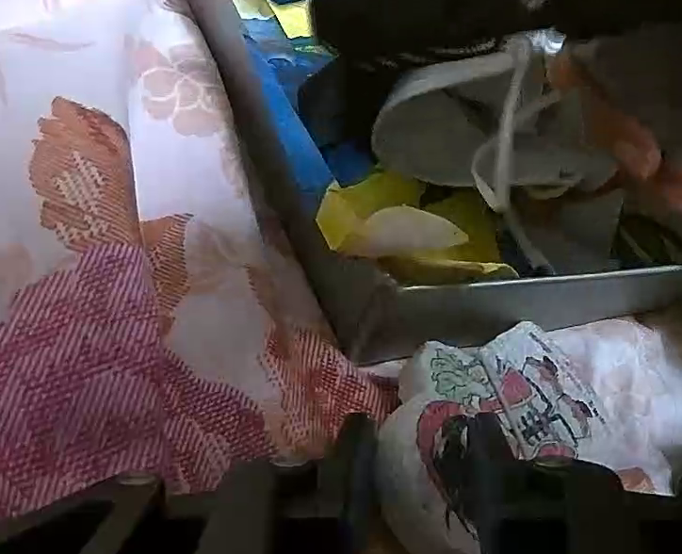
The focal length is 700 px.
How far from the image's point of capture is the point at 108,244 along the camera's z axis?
0.14m

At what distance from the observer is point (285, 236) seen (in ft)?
0.65

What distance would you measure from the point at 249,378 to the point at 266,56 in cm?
12.1

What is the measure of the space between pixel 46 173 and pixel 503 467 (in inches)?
4.18

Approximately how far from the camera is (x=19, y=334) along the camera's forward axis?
111 mm

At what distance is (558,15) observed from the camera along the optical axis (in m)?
0.12

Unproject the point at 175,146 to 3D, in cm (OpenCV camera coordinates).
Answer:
(-5.0, -3.8, 20.5)

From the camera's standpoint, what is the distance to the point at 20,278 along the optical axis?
11.8 centimetres

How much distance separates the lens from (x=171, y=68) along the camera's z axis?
0.763ft

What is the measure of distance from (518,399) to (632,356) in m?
0.09

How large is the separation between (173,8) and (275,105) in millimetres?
95

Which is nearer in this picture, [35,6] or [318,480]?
[318,480]

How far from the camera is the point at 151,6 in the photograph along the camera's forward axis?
252 mm

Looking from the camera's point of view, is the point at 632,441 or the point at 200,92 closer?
the point at 632,441

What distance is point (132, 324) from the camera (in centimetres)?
12.7

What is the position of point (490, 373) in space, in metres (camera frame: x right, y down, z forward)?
(0.037, 0.024, 0.172)

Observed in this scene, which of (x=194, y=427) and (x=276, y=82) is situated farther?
(x=276, y=82)

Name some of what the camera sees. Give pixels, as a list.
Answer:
- printed pouch (489,408)
